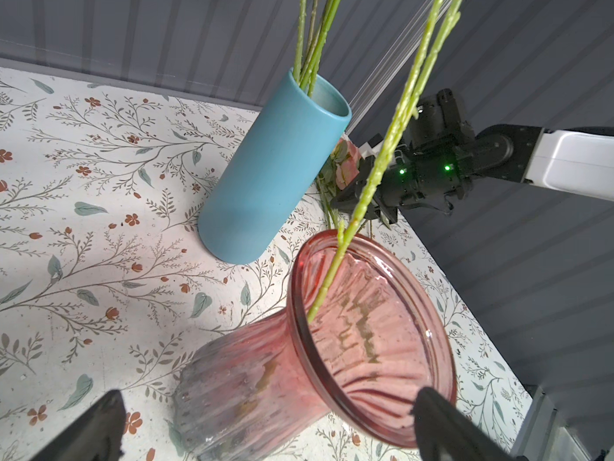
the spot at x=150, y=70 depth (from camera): 477mm
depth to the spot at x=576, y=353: 614mm
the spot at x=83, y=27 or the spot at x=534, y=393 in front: The spot at x=83, y=27
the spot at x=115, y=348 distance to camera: 249mm
